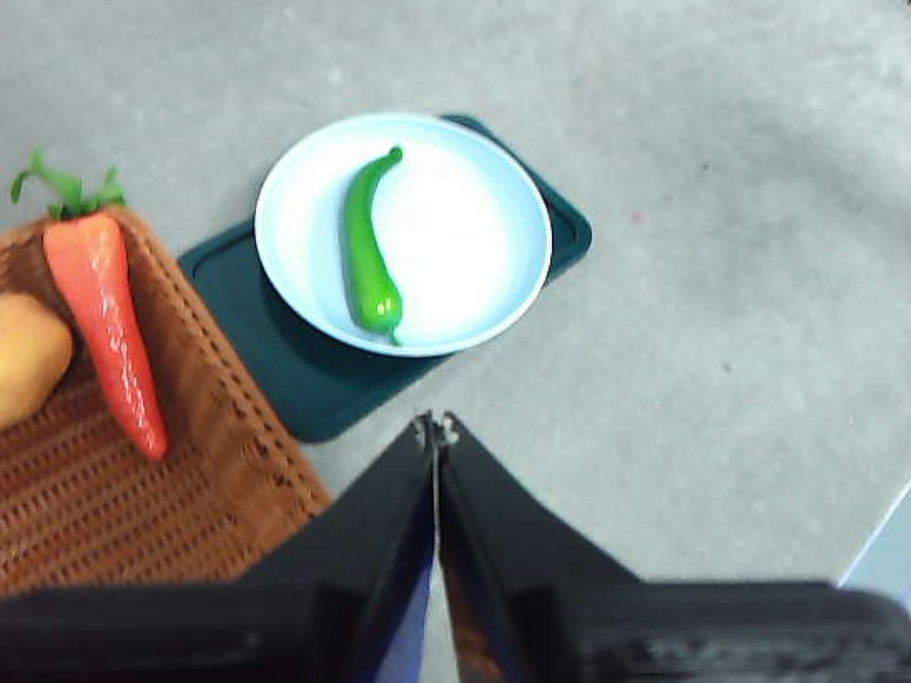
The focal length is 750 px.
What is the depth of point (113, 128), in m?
0.567
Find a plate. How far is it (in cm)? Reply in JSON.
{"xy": [459, 213], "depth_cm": 55.8}
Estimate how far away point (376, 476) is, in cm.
10.4
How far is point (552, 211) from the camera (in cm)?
57.1
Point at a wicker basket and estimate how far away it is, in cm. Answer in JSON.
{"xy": [52, 501], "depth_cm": 40.1}
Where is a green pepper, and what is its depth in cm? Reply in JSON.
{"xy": [374, 296], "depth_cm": 47.7}
